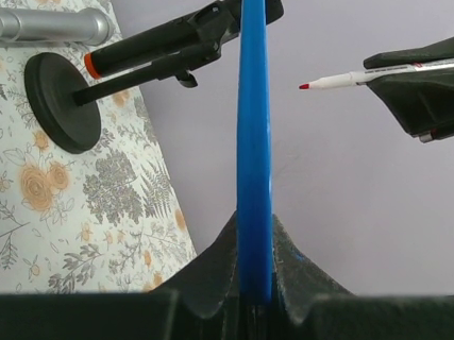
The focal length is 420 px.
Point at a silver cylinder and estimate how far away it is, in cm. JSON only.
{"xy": [11, 26], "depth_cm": 37.8}
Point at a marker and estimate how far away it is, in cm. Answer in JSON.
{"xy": [351, 79], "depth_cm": 28.4}
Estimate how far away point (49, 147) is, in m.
0.421
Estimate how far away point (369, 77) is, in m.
0.283
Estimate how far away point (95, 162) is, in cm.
50.4
